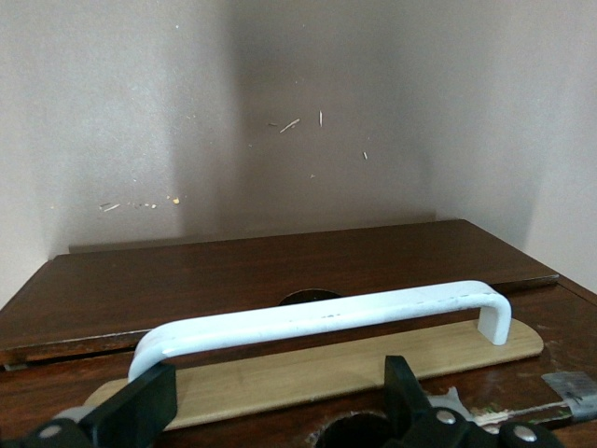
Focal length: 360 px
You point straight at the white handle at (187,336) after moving 0.032 meters to the left and 0.024 meters up.
